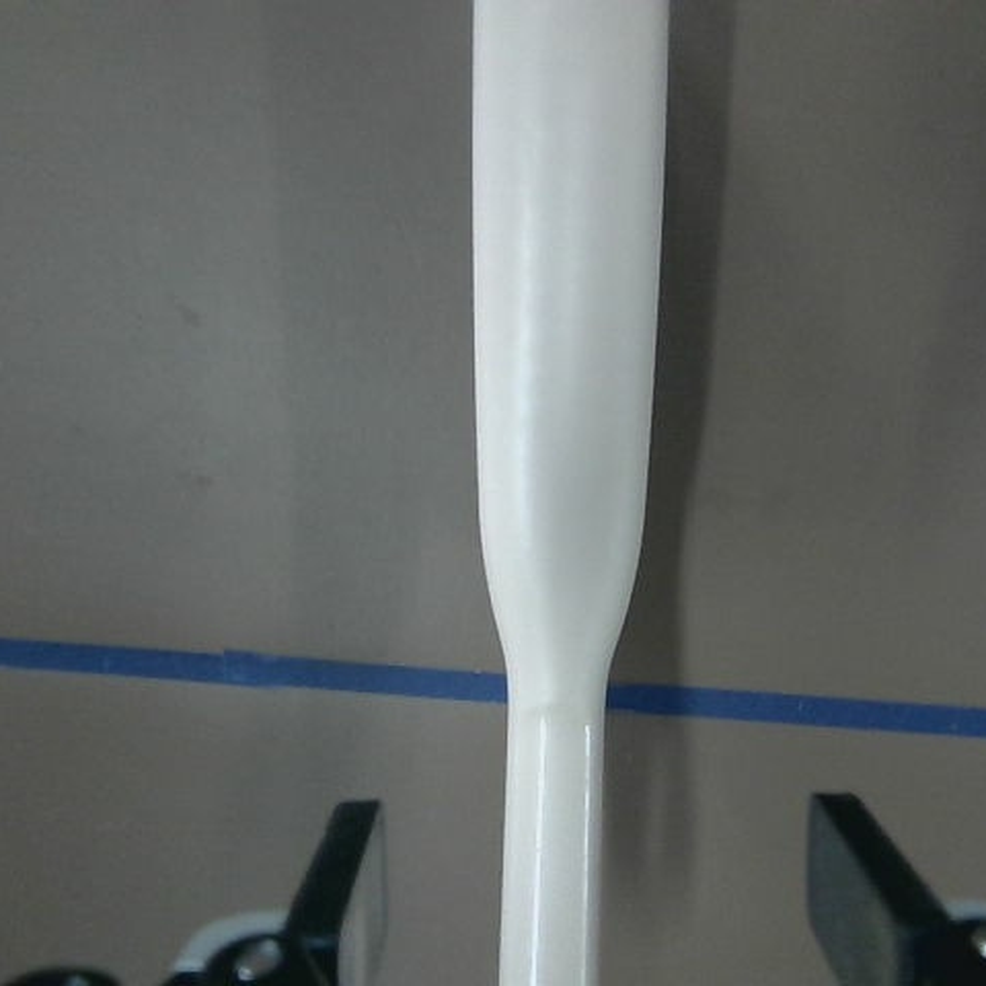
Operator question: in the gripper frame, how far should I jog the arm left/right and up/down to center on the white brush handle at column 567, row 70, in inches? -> left by 0.2 inches, up by 5.4 inches
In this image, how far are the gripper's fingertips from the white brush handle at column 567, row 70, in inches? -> about 5.5 inches
